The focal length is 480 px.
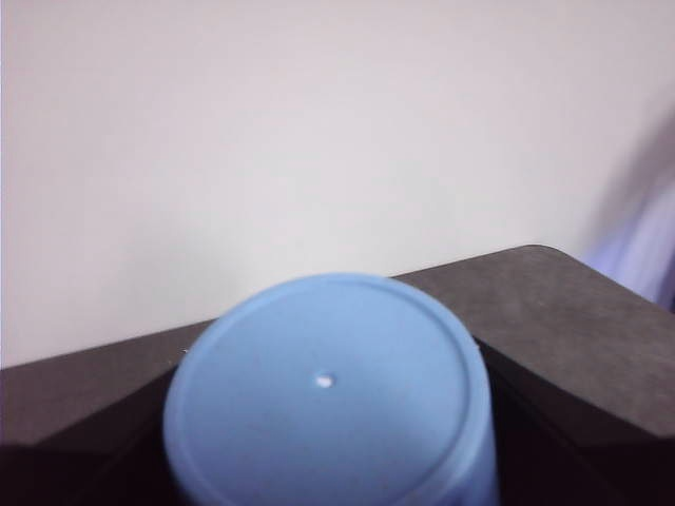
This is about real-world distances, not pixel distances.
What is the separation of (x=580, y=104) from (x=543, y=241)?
10.85 inches

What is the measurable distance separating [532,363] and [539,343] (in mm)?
53

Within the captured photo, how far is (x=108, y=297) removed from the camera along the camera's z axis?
64.8 centimetres

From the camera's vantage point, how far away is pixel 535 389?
9.8cm

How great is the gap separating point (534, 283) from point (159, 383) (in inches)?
34.29

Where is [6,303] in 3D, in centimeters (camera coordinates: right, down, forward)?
(-41.7, 6.1, 59.2)

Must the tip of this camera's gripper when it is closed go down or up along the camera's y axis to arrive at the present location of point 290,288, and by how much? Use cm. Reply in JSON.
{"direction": "up", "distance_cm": 2.0}

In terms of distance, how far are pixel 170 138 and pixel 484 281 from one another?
58.1cm

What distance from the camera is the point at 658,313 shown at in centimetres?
81.8

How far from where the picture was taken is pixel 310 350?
0.09 meters

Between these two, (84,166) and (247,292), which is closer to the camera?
(84,166)

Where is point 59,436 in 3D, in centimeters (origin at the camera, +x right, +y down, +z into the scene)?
(-4.9, 3.2, 8.3)

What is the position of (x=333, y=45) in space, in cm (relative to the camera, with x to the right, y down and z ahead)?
(-1.5, -27.1, 62.6)

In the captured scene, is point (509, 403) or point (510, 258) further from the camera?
point (510, 258)

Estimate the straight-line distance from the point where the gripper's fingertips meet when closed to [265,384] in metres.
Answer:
0.05

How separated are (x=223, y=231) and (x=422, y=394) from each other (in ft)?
2.06

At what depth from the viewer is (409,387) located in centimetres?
8.4

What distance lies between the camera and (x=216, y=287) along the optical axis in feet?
2.35

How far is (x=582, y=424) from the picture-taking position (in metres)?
0.08

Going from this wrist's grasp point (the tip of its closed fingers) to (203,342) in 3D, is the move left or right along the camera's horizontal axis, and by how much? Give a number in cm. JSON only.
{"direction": "left", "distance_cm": 2.8}

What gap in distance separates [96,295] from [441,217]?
55.5cm

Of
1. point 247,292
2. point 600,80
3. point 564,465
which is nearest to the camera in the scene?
point 564,465

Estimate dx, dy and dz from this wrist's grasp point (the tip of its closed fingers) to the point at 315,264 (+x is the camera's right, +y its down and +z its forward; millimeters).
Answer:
(-48, -10, 644)

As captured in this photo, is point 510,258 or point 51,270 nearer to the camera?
point 51,270

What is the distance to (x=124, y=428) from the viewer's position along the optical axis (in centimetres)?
8.3

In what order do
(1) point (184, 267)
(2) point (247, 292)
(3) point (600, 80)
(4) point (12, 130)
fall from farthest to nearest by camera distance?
(3) point (600, 80) → (2) point (247, 292) → (1) point (184, 267) → (4) point (12, 130)

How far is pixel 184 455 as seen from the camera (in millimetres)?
79
